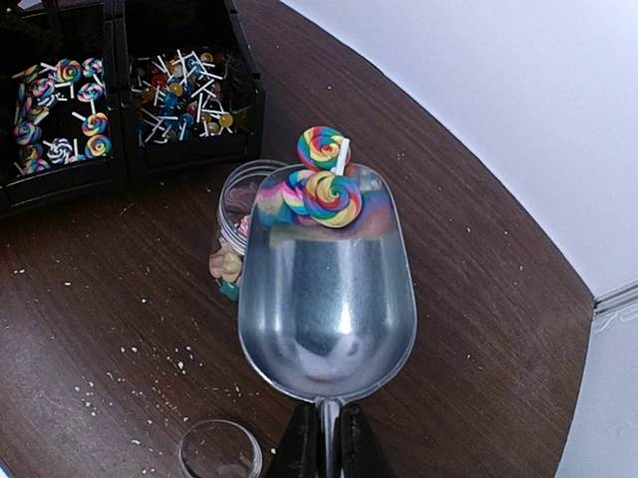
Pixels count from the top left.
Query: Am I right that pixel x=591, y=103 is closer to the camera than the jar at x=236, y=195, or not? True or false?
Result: false
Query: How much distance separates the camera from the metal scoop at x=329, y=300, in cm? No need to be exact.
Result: 12 centimeters
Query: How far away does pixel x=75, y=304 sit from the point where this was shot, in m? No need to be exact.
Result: 0.23 meters
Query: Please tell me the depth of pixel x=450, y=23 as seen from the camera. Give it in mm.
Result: 434 millimeters
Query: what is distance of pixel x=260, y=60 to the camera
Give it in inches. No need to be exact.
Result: 17 inches
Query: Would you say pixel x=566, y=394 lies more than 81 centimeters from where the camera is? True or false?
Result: false
